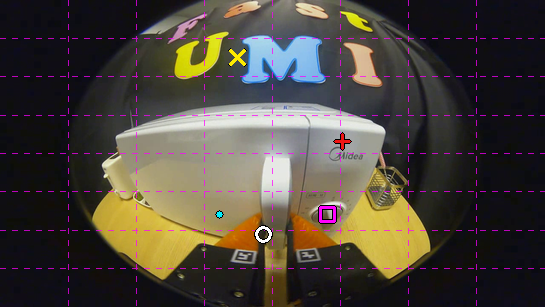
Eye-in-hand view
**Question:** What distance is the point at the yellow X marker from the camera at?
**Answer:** 431 mm.

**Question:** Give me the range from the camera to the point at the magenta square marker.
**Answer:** 127 mm.

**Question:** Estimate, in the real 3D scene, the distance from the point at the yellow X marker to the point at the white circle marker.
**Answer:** 681 mm.

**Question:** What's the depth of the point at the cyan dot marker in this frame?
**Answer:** 151 mm.

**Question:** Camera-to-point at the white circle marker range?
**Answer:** 100 mm.

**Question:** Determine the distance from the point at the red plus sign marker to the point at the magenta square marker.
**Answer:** 86 mm.

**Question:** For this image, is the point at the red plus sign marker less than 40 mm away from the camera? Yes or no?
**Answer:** No.

